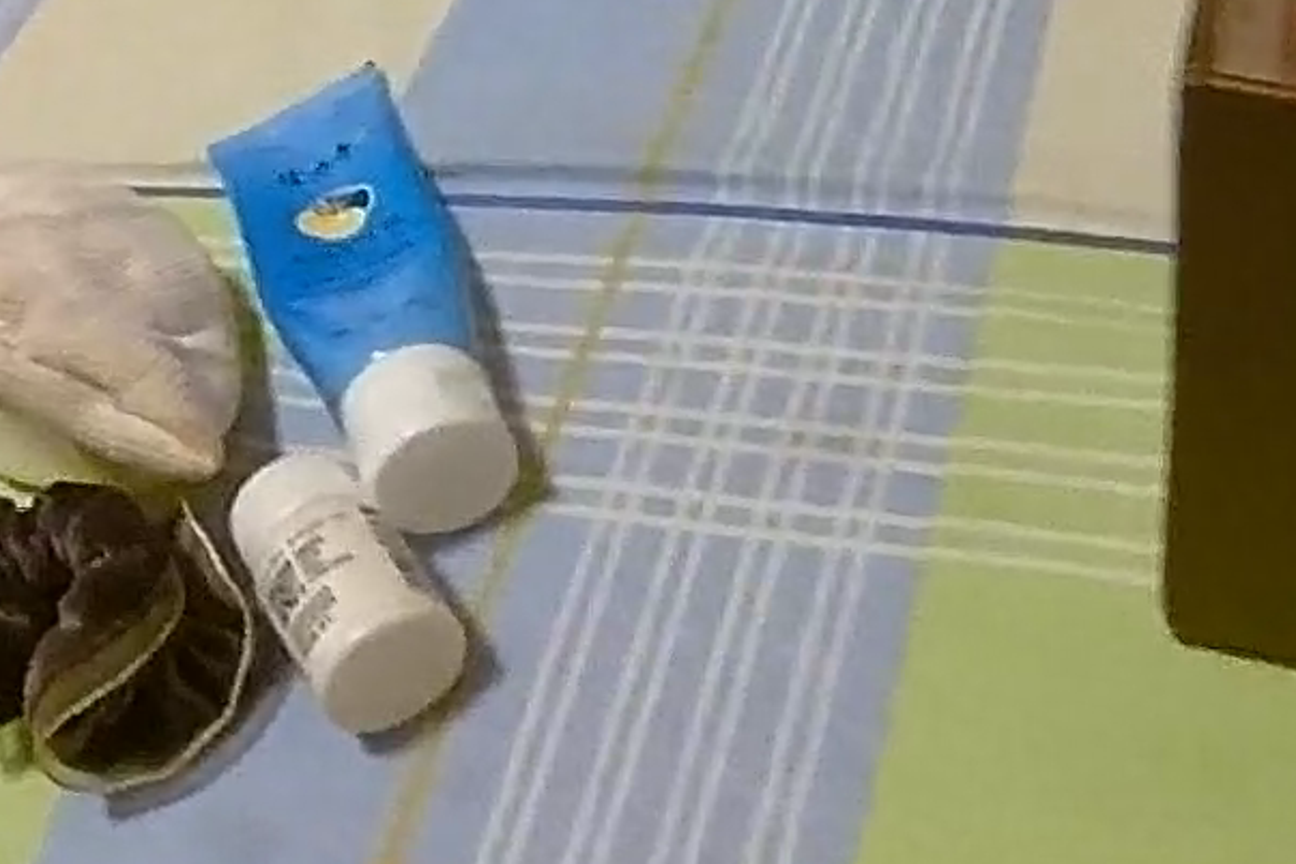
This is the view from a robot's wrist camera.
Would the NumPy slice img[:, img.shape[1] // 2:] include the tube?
no

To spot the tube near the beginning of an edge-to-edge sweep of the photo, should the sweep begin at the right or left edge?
left

